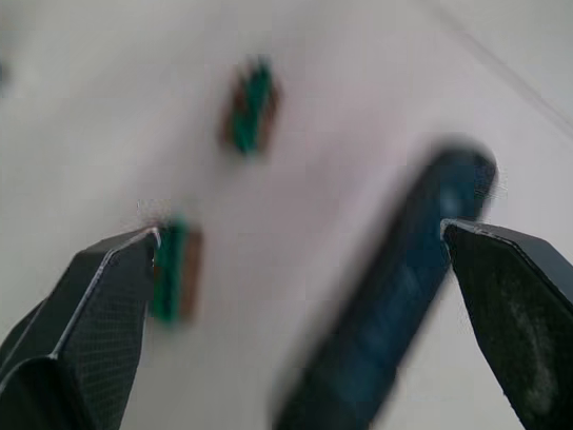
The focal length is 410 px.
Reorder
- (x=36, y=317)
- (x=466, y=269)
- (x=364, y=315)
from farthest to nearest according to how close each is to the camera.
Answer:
(x=364, y=315)
(x=466, y=269)
(x=36, y=317)

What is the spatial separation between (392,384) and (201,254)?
0.105 metres

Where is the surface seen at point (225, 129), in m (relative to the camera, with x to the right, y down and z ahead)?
(-0.030, -0.043, 0.204)

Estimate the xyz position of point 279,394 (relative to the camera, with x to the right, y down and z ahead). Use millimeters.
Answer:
(-3, 82, 187)

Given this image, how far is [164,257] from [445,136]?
15.7cm

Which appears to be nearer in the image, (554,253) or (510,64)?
(554,253)

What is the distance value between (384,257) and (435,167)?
5.5 cm

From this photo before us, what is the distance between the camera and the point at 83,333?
0.062 m

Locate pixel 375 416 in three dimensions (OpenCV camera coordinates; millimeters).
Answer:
(39, 89, 183)

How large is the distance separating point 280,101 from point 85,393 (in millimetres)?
173

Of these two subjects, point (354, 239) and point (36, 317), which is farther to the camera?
point (354, 239)

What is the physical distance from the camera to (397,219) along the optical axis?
21.0cm

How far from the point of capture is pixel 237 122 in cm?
20.1

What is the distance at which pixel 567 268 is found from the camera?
0.231 ft

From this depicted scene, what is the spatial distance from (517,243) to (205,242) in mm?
143

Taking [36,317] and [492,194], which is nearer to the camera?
[36,317]

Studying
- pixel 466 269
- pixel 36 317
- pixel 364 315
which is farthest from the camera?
pixel 364 315

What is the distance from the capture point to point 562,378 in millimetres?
65

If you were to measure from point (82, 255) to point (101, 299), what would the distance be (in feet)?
0.035

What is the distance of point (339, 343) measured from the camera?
190 millimetres

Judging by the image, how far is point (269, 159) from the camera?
205 millimetres

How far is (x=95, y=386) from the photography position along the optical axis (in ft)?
0.213

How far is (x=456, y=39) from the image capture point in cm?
23.4
